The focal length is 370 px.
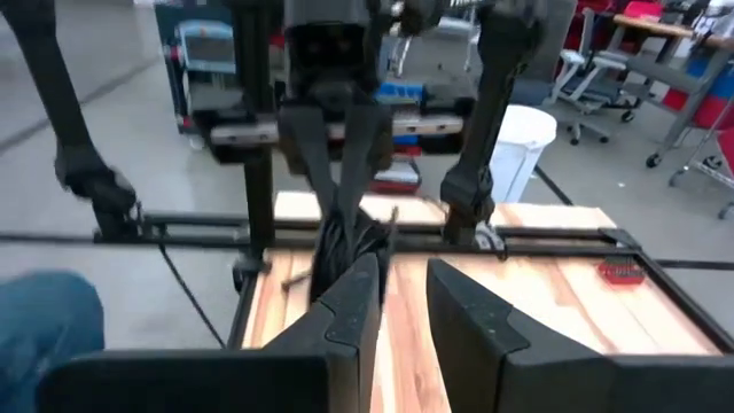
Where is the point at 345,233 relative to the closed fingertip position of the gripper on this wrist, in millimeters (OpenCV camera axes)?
(-22, -6, 73)

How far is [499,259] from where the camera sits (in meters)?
0.698

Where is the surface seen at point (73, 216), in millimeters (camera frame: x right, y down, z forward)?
(-1466, 39, 1826)

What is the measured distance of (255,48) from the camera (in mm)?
463

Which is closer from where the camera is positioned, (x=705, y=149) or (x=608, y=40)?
(x=705, y=149)

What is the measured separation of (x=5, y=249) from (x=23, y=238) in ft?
0.267

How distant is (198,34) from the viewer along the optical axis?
207.0 centimetres

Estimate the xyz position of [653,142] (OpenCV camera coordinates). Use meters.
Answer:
(2.730, -0.630, 3.521)

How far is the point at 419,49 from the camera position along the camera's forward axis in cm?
457.8

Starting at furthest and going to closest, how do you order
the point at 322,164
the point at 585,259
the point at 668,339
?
the point at 585,259
the point at 668,339
the point at 322,164

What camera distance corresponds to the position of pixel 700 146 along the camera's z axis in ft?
8.978

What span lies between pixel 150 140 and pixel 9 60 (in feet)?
7.220

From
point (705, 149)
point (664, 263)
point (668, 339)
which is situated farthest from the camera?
point (705, 149)

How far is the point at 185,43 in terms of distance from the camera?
2.093 meters

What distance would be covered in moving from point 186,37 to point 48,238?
125.0cm

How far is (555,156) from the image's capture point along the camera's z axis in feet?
10.146

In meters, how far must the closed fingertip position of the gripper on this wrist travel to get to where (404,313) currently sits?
0.488

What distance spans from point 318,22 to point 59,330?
0.612 m

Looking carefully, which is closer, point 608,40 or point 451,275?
point 451,275

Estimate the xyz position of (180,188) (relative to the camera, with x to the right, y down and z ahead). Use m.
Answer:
(-1.080, -0.113, 2.121)

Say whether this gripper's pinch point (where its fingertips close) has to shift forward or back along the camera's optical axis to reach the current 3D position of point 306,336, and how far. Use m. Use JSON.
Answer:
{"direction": "back", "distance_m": 0.048}

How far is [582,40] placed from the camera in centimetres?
311.5

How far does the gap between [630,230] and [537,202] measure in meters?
0.563

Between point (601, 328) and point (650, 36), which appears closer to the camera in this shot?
point (601, 328)

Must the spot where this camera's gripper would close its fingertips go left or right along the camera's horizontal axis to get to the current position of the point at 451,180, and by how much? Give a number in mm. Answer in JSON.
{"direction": "right", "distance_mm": 134}

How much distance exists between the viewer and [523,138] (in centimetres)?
172.1

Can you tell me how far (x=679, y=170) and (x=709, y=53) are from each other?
0.909 m
